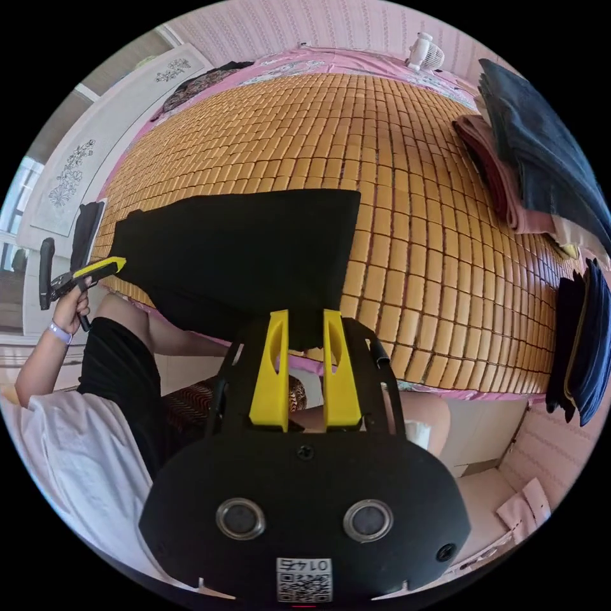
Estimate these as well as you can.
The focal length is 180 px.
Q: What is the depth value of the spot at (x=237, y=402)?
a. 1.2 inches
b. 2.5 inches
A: b.
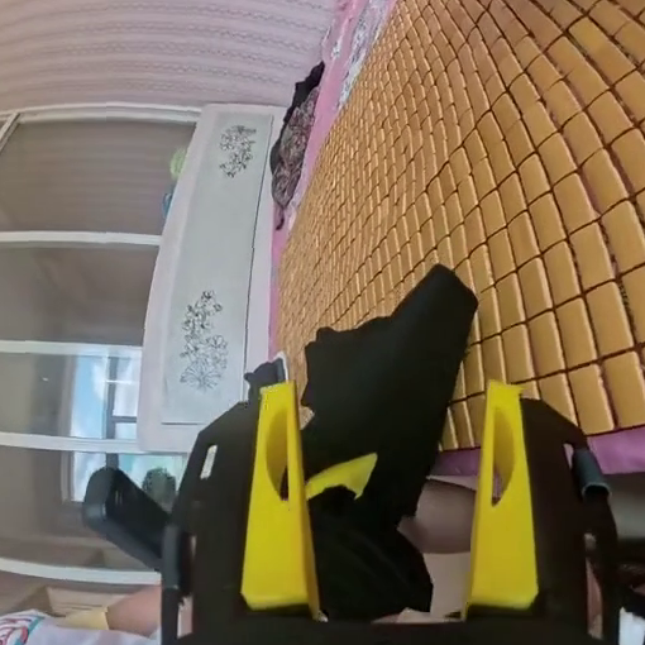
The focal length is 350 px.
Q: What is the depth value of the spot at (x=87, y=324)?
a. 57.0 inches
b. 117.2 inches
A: a.
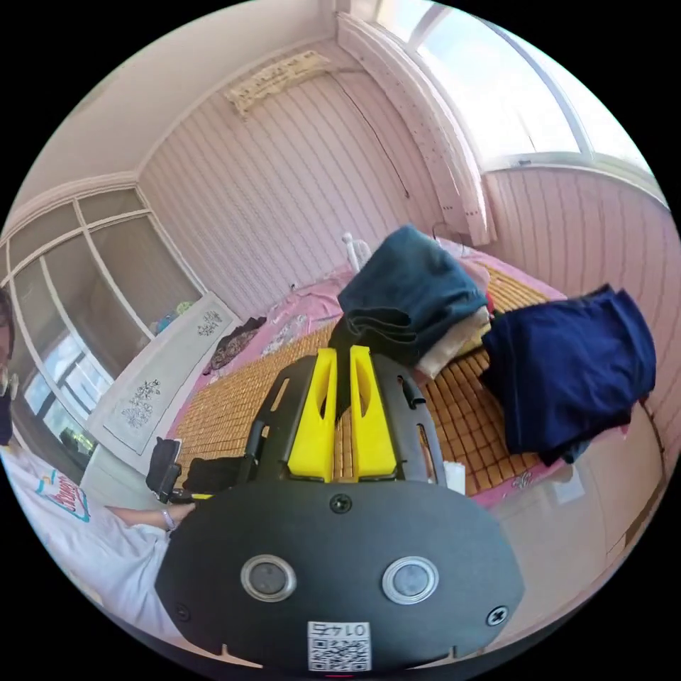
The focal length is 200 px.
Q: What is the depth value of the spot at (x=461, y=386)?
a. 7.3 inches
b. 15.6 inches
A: b.
